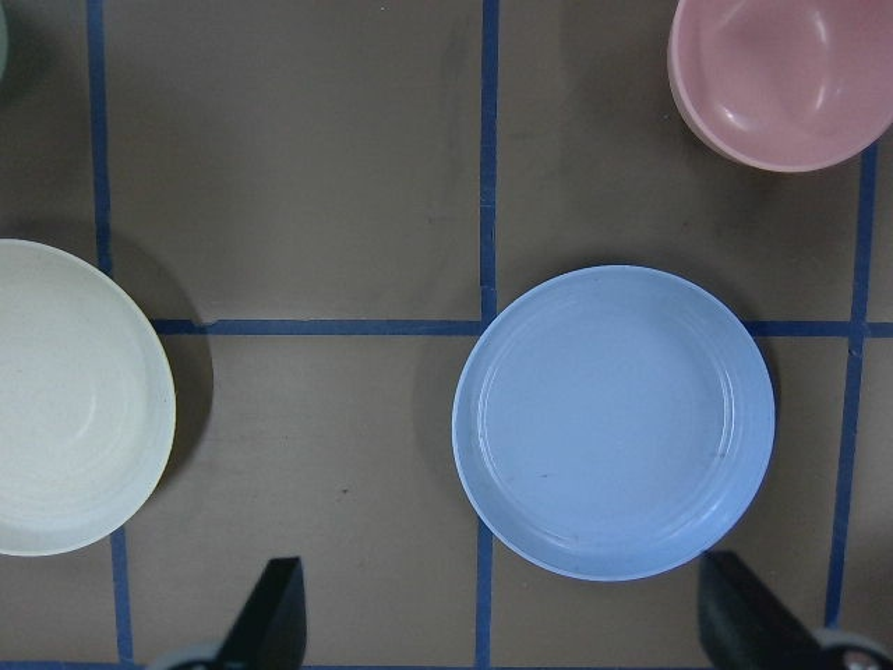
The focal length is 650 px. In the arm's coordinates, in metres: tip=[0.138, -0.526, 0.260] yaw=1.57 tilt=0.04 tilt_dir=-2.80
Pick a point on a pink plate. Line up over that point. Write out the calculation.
Pink plate: pixel (783, 83)
Spot straight below the gripper: (475, 403)
Offset right in the image ≈ 0.192 m
Offset up in the image ≈ 0.197 m
Image right, in the arm's axes = (cos(yaw), sin(yaw)) = (cos(1.57), sin(1.57)) = (0.001, 1.000)
Image up, in the arm's axes = (-sin(yaw), cos(yaw)) = (-1.000, 0.001)
Move = offset right × image right + offset up × image up = 0.192 × (0.001, 1.000) + 0.197 × (-1.000, 0.001) = (-0.197, 0.192) m
New position = tip + move = (0.138, -0.526) + (-0.197, 0.192) = (-0.059, -0.334) m
Length of the move = √((-0.197)² + 0.192²) = 0.275 m
Lined up before moving (within 0.02 m)? 0.275 ≥ 0.02, so no
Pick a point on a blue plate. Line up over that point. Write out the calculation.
Blue plate: pixel (616, 405)
Spot straight below the gripper: (475, 403)
Offset right in the image ≈ 0.092 m
Offset up in the image ≈ -0.003 m
Image right, in the arm's axes = (cos(yaw), sin(yaw)) = (cos(1.57), sin(1.57)) = (0.001, 1.000)
Image up, in the arm's axes = (-sin(yaw), cos(yaw)) = (-1.000, 0.001)
Move = offset right × image right + offset up × image up = 0.092 × (0.001, 1.000) + (-0.003) × (-1.000, 0.001) = (0.003, 0.092) m
New position = tip + move = (0.138, -0.526) + (0.003, 0.092) = (0.141, -0.434) m
Length of the move = √(0.003² + 0.092²) = 0.092 m
Lined up before moving (within 0.02 m)? 0.092 ≥ 0.02, so no
